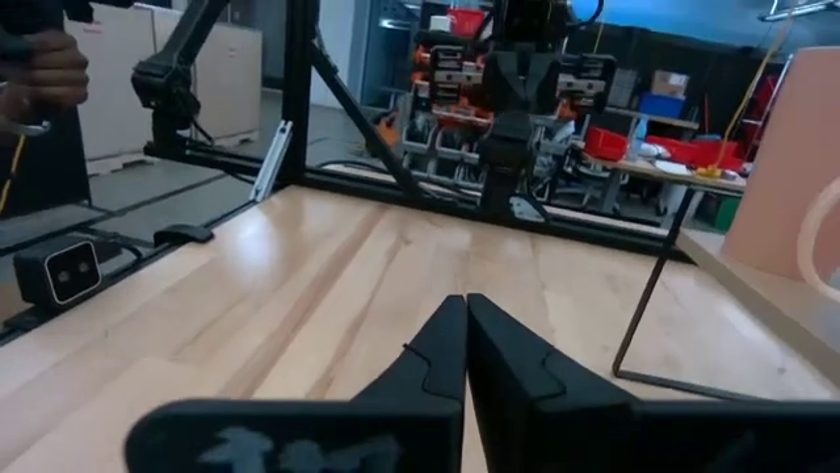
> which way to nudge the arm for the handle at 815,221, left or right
Right
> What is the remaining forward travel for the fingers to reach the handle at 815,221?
0.073 metres
